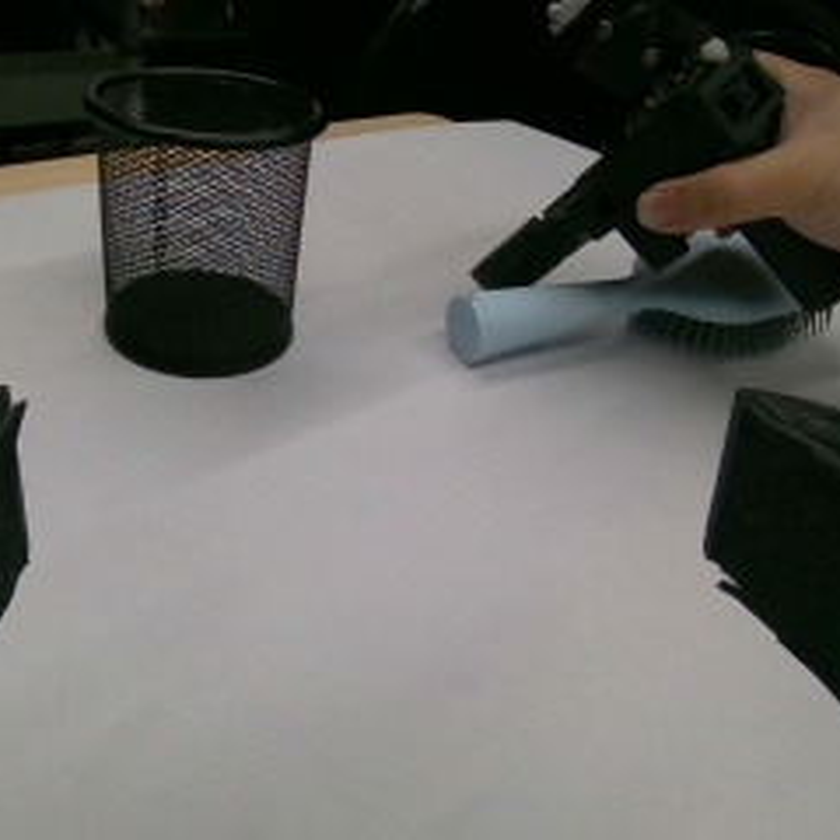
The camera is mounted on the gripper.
From the camera's view, which of left or right makes the statement 'the cup located at column 218, row 257 lies to the ___ of the hairbrush located at column 712, row 306' true? Answer: left
A vertical partition drawn in the image halfway between the hairbrush located at column 712, row 306 and the cup located at column 218, row 257 splits the picture in two. Which part holds the hairbrush located at column 712, row 306: right or left? Answer: right
